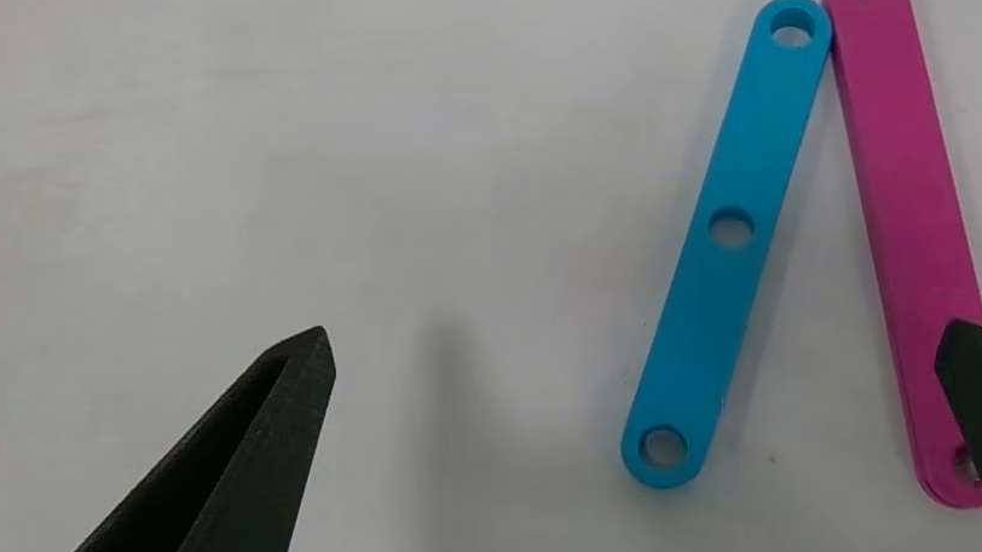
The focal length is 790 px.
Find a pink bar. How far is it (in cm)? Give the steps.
Location: (925, 272)
Opposite edges: (869, 237), (962, 219)
Size in the image = √((962 - 869)² + (237 - 219)²) = 95 px
Physical size ≈ 1.9 cm
Distance from the camera = focal length · physical size / size in the image = 790 · 1.9 / 95 = 15.8 cm
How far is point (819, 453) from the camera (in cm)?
16.6
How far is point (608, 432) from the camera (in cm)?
17.2
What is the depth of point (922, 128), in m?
0.171
